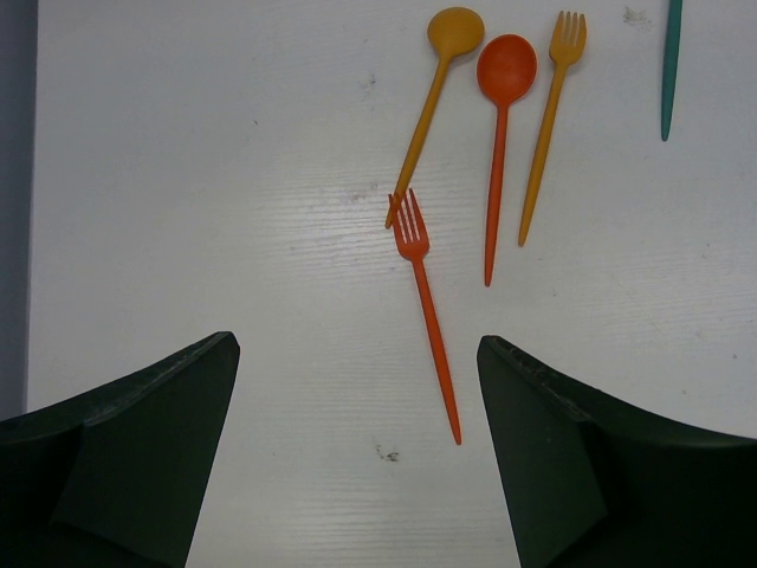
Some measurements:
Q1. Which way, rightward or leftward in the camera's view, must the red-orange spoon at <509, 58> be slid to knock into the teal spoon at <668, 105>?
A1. Rightward.

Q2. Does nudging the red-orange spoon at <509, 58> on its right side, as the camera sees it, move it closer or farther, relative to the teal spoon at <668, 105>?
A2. Farther.

